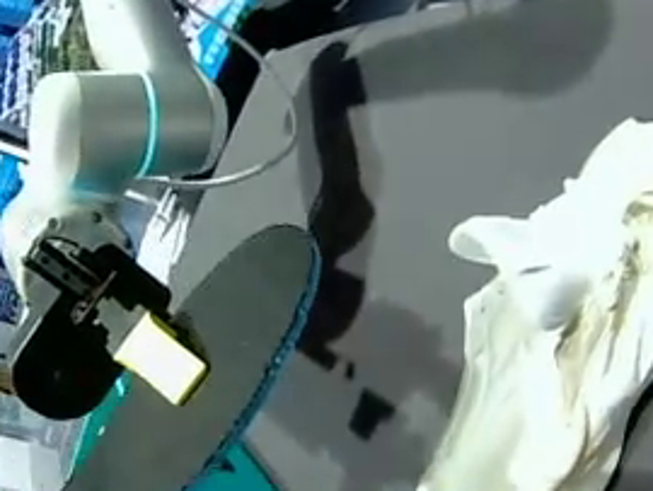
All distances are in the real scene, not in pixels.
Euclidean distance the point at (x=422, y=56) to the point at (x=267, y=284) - 19.0 inches
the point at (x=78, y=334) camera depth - 10.8 inches
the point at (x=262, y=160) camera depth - 32.9 inches
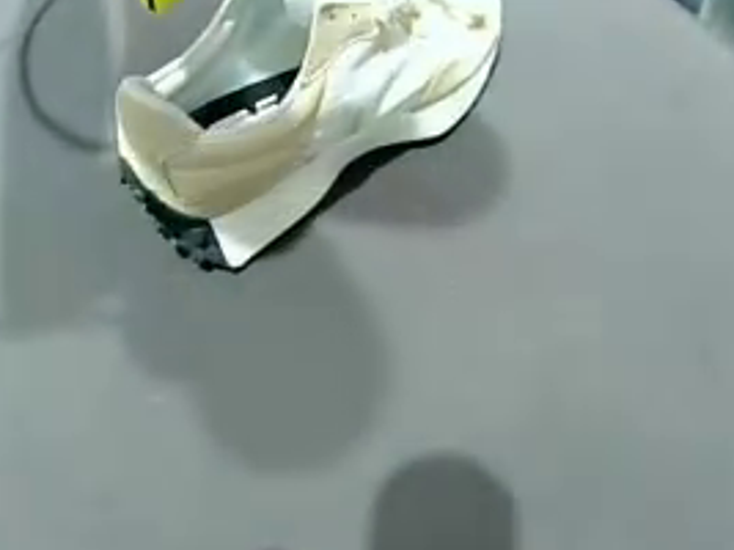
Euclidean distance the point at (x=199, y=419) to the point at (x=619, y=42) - 16.7 inches
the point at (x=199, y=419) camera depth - 11.7 inches
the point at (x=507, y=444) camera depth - 11.2 inches
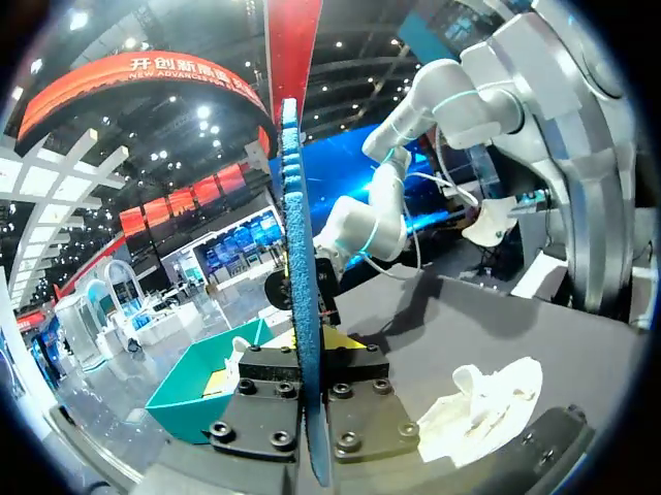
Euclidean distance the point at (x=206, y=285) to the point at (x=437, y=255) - 237.8 inches
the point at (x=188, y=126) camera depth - 152.9 inches
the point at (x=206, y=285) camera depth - 229.1 inches
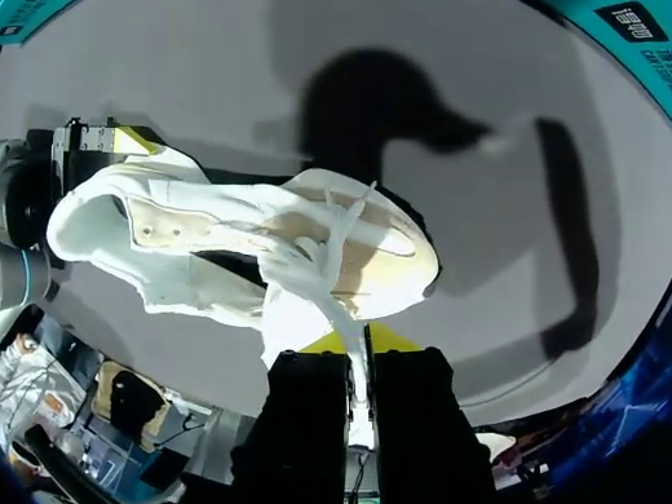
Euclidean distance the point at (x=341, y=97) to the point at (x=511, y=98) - 5.3 inches
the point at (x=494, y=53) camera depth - 5.6 inches
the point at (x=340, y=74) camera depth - 6.5 inches
